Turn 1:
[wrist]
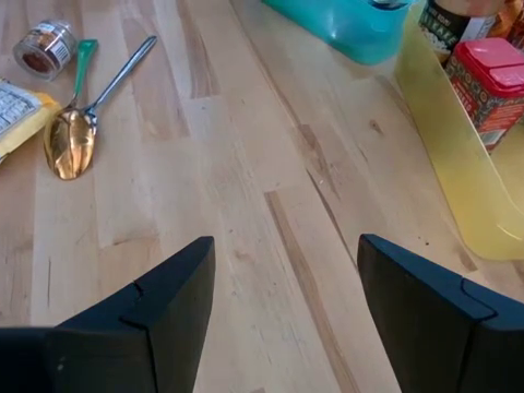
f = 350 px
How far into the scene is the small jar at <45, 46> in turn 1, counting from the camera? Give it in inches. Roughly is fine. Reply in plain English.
The depth is 13 inches.

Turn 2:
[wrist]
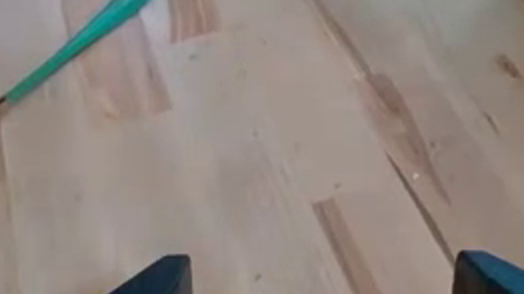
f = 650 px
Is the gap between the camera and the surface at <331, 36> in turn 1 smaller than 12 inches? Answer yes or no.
No.

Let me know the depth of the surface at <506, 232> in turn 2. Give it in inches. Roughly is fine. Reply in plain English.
Roughly 11 inches.

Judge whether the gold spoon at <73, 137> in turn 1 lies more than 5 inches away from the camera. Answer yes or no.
Yes.

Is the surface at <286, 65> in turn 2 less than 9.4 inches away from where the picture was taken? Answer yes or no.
No.

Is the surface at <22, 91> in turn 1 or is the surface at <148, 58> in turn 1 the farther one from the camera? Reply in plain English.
The surface at <148, 58> in turn 1.

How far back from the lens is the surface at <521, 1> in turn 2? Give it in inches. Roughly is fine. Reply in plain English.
About 15 inches from the camera.

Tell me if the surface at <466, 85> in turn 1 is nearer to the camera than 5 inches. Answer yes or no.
No.

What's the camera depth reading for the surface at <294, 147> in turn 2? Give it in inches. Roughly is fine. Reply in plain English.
13 inches.

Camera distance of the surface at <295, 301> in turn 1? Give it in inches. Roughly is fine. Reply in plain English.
The surface at <295, 301> in turn 1 sits about 10 inches away.

